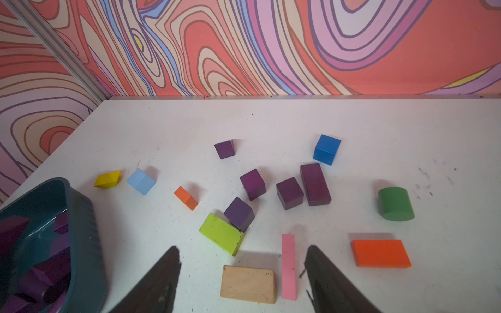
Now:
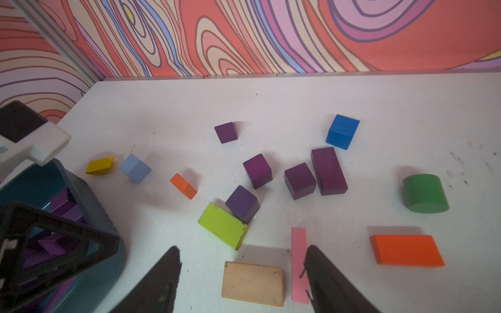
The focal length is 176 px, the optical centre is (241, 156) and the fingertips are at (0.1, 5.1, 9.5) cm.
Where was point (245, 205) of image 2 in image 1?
[242, 215]
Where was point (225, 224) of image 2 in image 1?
[224, 232]
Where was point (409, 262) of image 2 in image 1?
[382, 263]
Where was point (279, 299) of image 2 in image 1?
[270, 297]
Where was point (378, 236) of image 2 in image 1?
[356, 241]
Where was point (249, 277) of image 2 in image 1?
[245, 279]
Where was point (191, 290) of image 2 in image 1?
[192, 294]
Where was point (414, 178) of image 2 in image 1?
[386, 190]
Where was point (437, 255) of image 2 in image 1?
[406, 257]
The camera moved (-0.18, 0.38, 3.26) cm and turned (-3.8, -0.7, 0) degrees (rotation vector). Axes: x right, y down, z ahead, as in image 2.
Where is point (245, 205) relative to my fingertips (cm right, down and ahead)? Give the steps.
In image 1: (242, 215)
Lens distortion: small
Without the rotation = (242, 215) rotated by (3.8, 0.7, 0) degrees = (244, 202)
Parallax in y = 202 − 205 = -3 px, too small to triangulate
Depth ≈ 21.6 cm
Right of the camera ≈ 0.5 cm
Down from the camera ≈ 5.6 cm
From the fingertips = (right, down, depth) − fingertips = (0.5, 5.6, 21.6) − (0.1, 5.1, 9.5) = (0.4, 0.5, 12.1) cm
Would the fingertips close on that exact spot? no
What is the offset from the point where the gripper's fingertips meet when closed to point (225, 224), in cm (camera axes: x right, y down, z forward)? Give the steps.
In image 1: (224, 232)
Lens distortion: small
Without the rotation = (224, 232) rotated by (3.8, 0.7, 0) degrees = (227, 218)
Parallax in y = 218 − 224 = -6 px, too small to triangulate
Depth ≈ 22.3 cm
Right of the camera ≈ -2.0 cm
Down from the camera ≈ 8.1 cm
From the fingertips = (right, down, depth) − fingertips = (-2.0, 8.1, 22.3) − (0.1, 5.1, 9.5) = (-2.1, 3.0, 12.8) cm
Would the fingertips close on that exact spot? no
